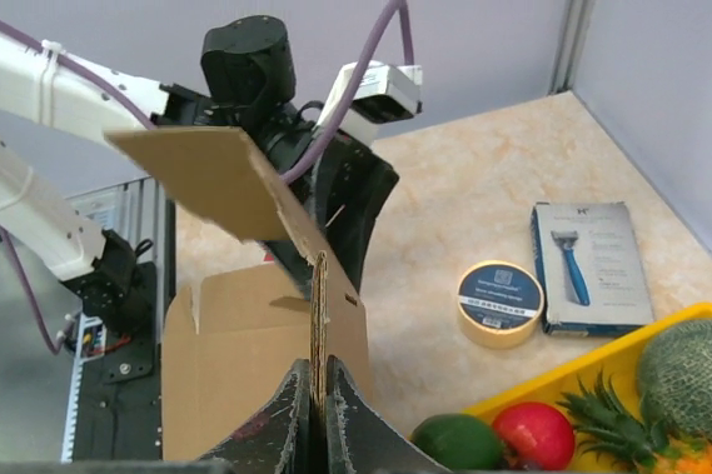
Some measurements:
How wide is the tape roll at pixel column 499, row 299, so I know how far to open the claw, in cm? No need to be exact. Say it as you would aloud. Ten centimetres
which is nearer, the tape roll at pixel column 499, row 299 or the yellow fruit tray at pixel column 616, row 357 The yellow fruit tray
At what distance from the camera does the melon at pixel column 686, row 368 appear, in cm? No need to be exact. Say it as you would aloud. Forty-four centimetres
